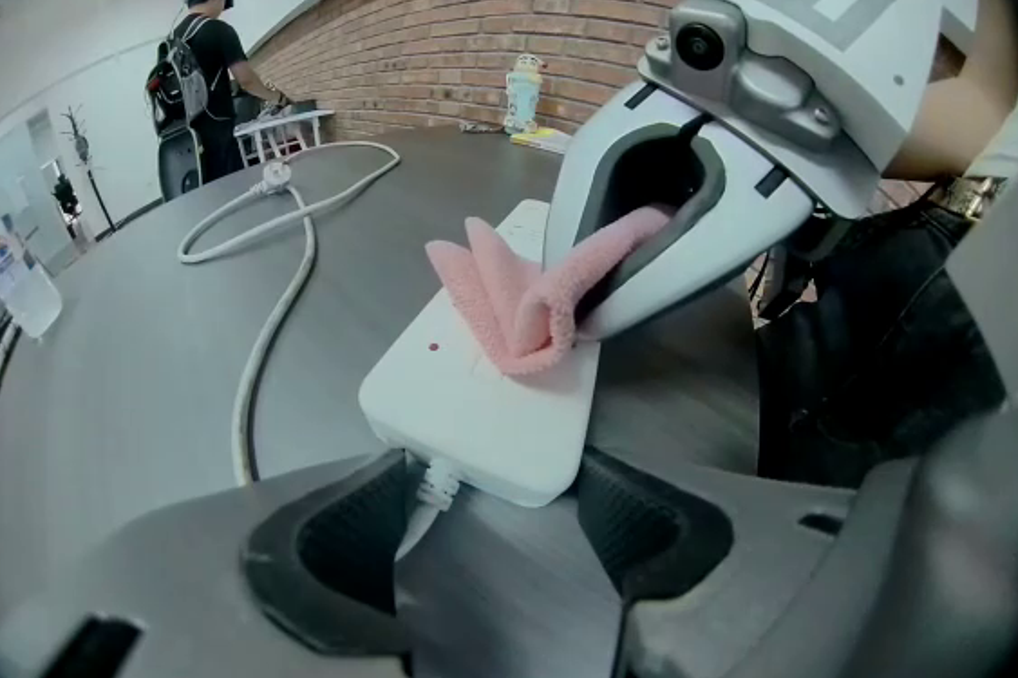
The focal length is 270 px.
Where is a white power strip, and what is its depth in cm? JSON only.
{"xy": [433, 396], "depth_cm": 9.5}
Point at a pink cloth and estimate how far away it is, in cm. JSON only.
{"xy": [498, 284], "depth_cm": 12.7}
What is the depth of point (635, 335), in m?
0.167
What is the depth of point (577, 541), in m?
0.086
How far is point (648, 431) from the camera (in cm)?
12.0
